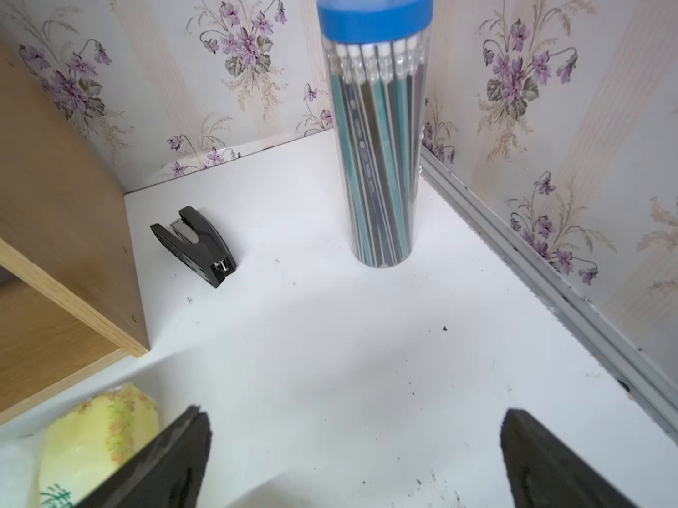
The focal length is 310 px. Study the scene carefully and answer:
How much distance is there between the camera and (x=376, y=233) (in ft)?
0.93

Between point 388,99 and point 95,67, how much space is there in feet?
1.26

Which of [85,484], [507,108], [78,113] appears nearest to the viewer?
[85,484]

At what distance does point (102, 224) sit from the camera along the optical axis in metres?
0.32

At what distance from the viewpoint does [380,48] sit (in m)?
0.18

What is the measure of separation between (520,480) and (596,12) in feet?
1.05

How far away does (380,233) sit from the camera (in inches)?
11.10

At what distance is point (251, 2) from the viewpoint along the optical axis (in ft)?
1.29

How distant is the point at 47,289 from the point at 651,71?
1.445ft

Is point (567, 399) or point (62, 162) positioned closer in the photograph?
point (567, 399)

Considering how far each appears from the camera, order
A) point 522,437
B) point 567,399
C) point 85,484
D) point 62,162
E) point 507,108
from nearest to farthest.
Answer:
point 522,437 → point 85,484 → point 567,399 → point 62,162 → point 507,108

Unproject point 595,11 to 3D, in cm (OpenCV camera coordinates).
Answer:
(20.5, -18.1, 23.7)

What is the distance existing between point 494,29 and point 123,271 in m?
0.45

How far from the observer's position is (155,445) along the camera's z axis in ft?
0.28

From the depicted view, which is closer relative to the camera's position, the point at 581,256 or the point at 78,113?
the point at 581,256

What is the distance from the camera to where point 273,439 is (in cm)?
22.6

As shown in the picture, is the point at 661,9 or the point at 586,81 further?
the point at 586,81

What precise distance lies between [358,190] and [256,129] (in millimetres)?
310

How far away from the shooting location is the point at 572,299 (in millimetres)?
311

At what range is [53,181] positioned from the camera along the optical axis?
0.26 m

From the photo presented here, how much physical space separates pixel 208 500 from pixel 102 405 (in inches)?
3.67

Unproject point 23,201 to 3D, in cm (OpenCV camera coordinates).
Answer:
(-20.6, -3.2, 20.6)

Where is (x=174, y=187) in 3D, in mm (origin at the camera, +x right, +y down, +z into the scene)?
(-235, -90, 445)
